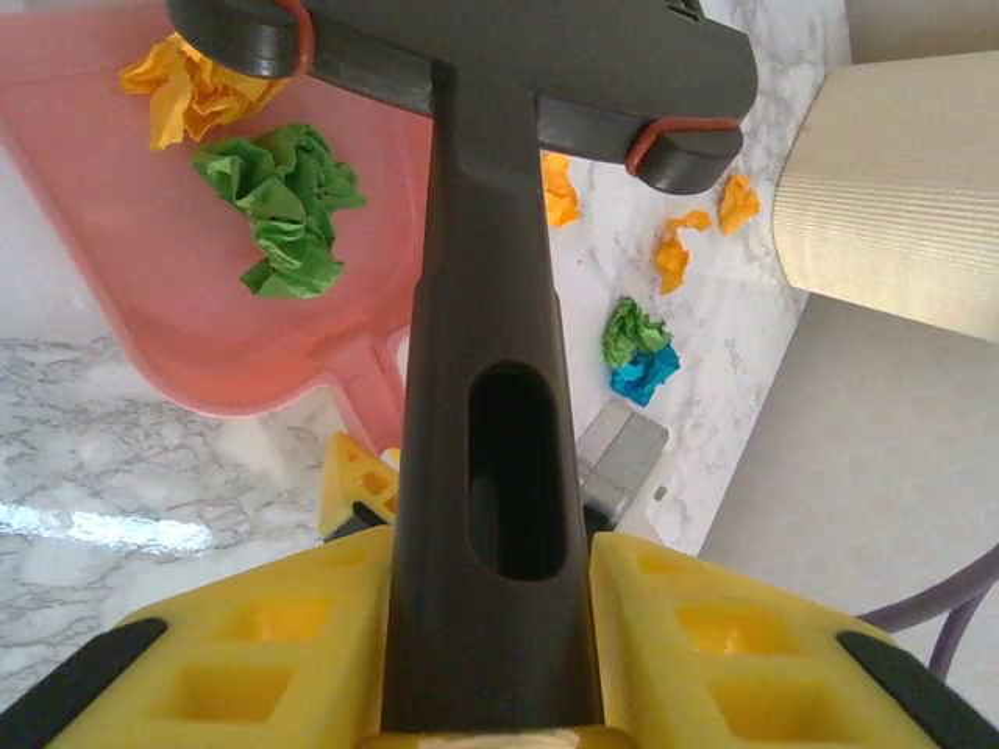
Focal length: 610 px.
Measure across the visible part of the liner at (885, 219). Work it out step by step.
Physical span ≈ 24.0 cm
Edge pixels: (885, 63), (885, 311)
Span in the image = 311 - 63 = 248 px
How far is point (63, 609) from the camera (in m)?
0.22
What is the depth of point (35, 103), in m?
0.17
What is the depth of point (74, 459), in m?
0.21
